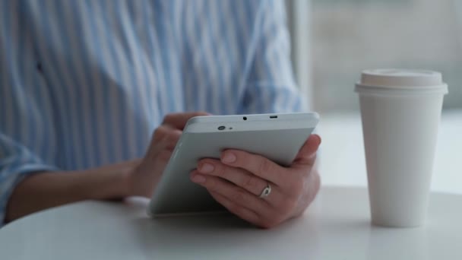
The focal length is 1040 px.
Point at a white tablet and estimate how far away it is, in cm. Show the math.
Position in the image: (218, 140)
Opposite edges: (150, 202), (314, 112)
Size in the image = sqrt((314 - 150)**2 + (202 - 112)**2) = 187 px
Actual size ~ 18.1 cm
Distance = focal length * actual size / size in the image = 1040 * 18.1 / 187 = 100.7 cm
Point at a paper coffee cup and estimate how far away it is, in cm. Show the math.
Position in the image: (399, 141)
Opposite edges: (397, 226), (400, 69)
Size in the image = sqrt((400 - 397)**2 + (226 - 69)**2) = 157 px
Actual size ~ 15.7 cm
Distance = focal length * actual size / size in the image = 1040 * 15.7 / 157 = 104.0 cm
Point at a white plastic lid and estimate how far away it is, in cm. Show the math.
Position in the image: (400, 81)
Opposite edges: (358, 82), (447, 85)
Size in the image = sqrt((447 - 358)**2 + (85 - 82)**2) = 89 px
Actual size ~ 8.8 cm
Distance = focal length * actual size / size in the image = 1040 * 8.8 / 89 = 102.8 cm
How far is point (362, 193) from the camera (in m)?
1.224
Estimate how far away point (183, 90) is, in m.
1.550
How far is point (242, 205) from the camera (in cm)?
107.5
